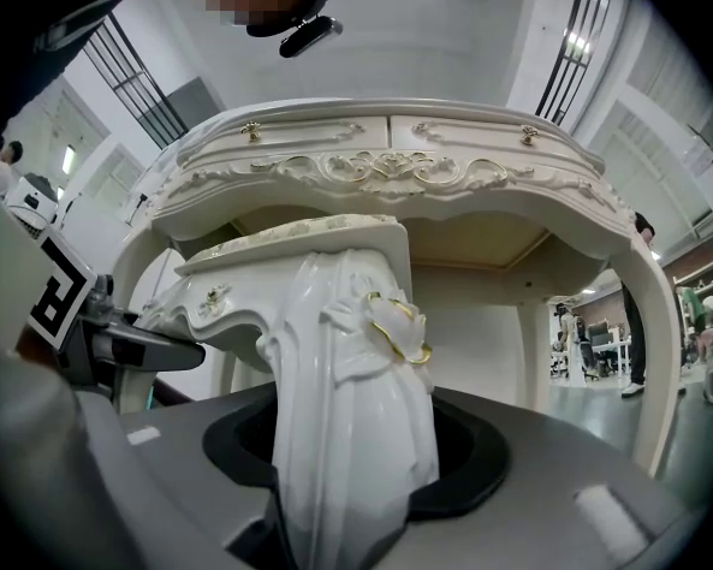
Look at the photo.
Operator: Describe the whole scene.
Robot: A wide-angle view shows an ornate cream-white table with two drawers and gold-trimmed carvings, with a matching white stool in front of it. Dark gripper parts appear in the foreground around the stool's carved leg. Behind them is a bright indoor space with people, chairs and desks in the background.
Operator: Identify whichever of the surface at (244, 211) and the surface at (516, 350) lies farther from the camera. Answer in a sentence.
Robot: The surface at (516, 350) lies farther out.
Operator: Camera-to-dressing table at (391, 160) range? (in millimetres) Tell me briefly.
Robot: 153 millimeters from the camera.
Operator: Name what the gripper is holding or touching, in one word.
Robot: Stool
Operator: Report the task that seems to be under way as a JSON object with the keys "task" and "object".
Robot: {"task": "moving or positioning a seat", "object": "white ornate stool"}
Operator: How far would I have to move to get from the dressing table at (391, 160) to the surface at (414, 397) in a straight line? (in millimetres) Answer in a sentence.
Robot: My estimate is 186 millimeters.
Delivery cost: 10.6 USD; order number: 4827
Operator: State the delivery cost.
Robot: 10.6 USD
